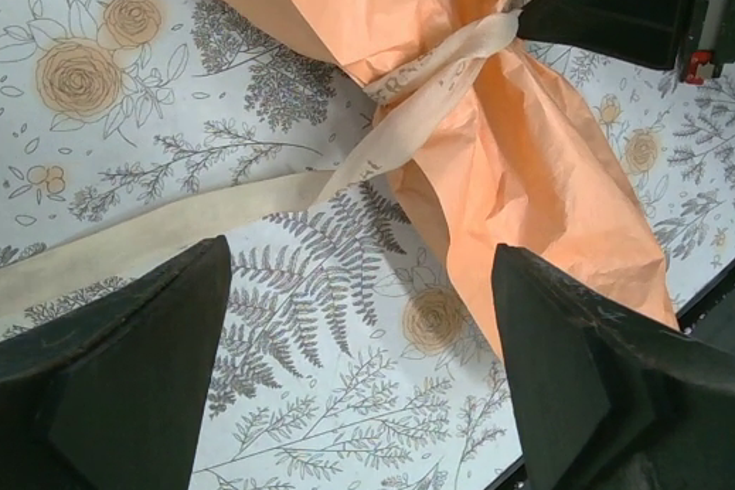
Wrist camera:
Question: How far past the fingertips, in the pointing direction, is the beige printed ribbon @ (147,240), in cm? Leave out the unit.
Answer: 9.8

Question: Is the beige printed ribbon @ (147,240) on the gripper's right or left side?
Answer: left

